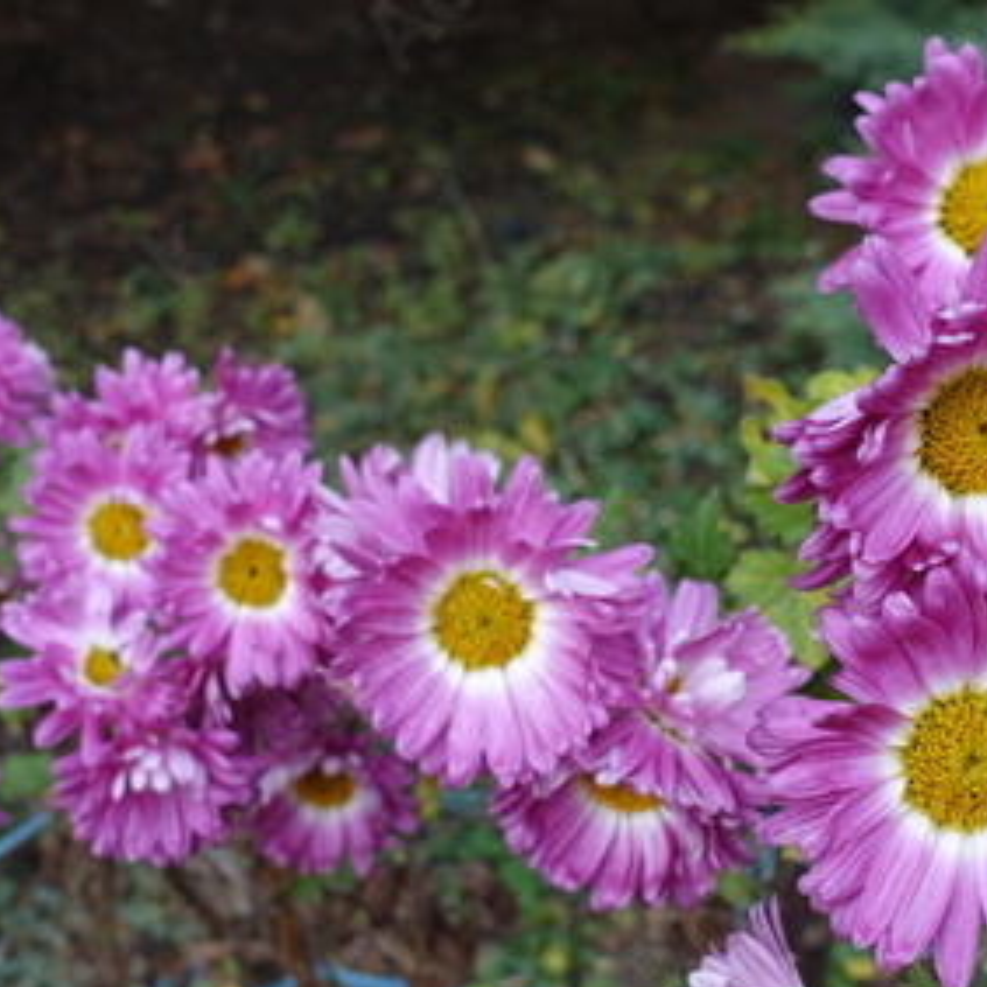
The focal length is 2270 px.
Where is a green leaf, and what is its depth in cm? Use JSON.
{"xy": [782, 600], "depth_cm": 35.8}
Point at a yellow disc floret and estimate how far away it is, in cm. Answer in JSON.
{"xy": [971, 761], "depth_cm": 30.8}
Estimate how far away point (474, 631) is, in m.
0.347
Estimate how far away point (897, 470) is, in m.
0.294
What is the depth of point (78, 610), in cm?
38.3
